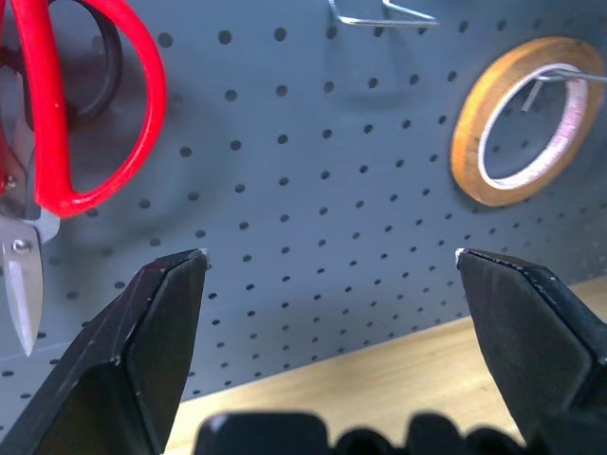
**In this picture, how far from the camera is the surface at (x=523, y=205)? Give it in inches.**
Estimated at 11 inches.

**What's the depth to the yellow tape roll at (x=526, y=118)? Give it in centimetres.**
Depth: 23 centimetres.

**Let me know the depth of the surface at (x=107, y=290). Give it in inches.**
Approximately 8 inches.

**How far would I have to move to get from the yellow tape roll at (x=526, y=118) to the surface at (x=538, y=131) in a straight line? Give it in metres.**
approx 0.02 metres

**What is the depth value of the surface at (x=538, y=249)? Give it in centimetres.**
The surface at (x=538, y=249) sits about 32 centimetres away.

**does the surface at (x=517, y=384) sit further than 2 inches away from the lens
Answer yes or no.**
yes

